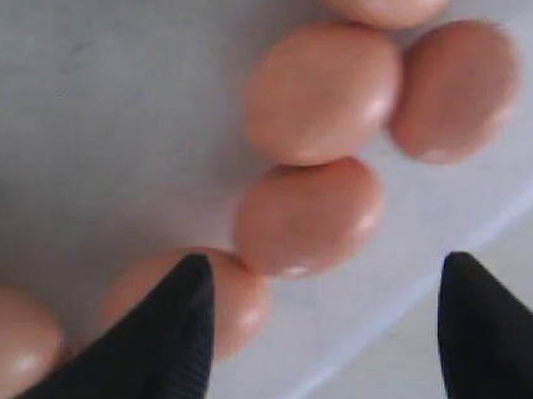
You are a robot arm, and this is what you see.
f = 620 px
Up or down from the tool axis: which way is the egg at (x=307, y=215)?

Down

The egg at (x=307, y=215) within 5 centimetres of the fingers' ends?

Nope

